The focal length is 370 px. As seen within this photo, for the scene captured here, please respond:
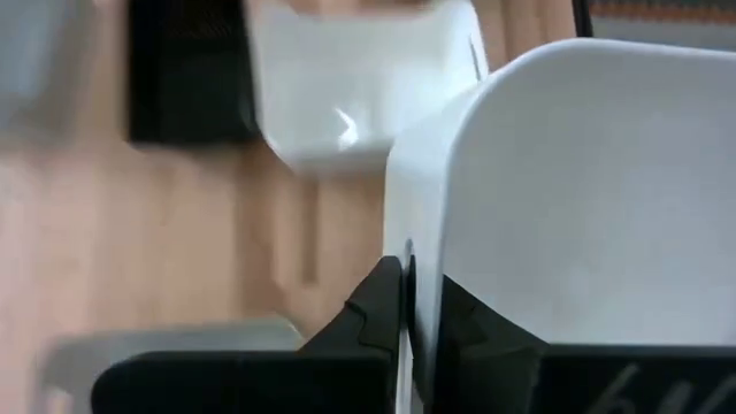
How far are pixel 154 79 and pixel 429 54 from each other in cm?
29.8

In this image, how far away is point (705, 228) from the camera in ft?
0.503

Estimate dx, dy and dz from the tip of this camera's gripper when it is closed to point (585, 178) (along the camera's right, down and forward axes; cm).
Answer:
(7.5, -3.1, 3.7)

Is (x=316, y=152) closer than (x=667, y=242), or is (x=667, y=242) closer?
(x=667, y=242)

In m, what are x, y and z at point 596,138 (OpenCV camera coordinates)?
(0.085, -0.027, 0.139)

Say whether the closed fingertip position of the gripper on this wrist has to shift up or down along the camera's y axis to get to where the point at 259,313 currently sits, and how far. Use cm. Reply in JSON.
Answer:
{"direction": "down", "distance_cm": 8.2}

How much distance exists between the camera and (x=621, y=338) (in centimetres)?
16.2

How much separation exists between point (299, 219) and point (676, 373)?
36.4cm

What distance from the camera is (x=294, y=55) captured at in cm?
40.1

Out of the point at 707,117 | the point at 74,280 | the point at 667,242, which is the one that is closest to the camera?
the point at 707,117

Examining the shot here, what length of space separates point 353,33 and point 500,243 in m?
0.344

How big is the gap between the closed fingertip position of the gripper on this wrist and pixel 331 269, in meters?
0.276

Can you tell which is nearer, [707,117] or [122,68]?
[707,117]

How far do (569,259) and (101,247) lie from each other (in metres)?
0.401

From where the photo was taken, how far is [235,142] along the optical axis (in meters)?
0.385

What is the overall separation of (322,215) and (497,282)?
25.8cm

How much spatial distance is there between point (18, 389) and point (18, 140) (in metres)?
0.236

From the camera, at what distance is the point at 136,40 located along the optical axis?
1.303ft

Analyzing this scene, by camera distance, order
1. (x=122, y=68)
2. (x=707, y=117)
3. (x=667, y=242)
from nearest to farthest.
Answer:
(x=707, y=117), (x=667, y=242), (x=122, y=68)

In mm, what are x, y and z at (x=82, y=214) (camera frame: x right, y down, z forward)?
(-284, 4, 362)

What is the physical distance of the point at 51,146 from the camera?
37.1 centimetres

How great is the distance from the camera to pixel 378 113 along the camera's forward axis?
1.295 ft

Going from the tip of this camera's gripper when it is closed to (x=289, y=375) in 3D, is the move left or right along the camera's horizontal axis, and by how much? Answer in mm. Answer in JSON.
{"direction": "left", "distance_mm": 17}

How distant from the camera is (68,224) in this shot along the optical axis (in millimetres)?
359

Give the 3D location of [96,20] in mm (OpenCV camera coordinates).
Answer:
(-300, -208, 402)

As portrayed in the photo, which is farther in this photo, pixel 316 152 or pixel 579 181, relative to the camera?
pixel 316 152

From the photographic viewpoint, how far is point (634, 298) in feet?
0.525
